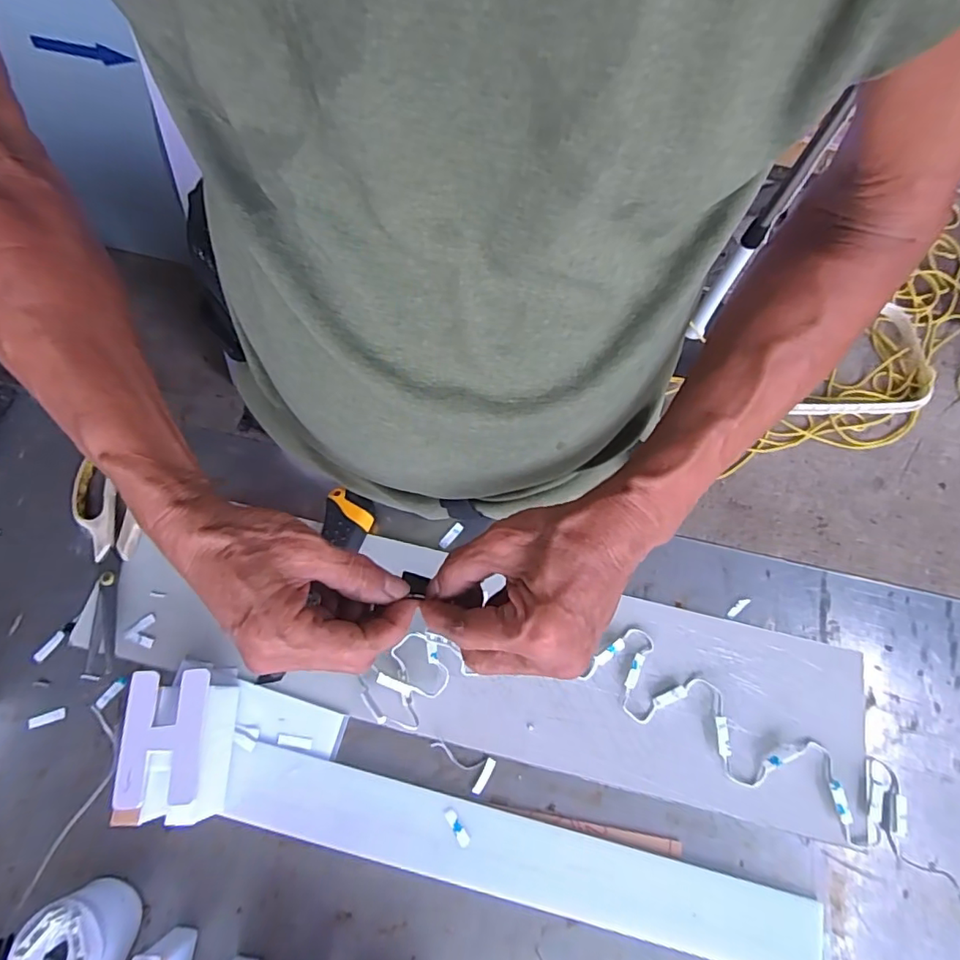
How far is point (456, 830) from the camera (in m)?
0.381
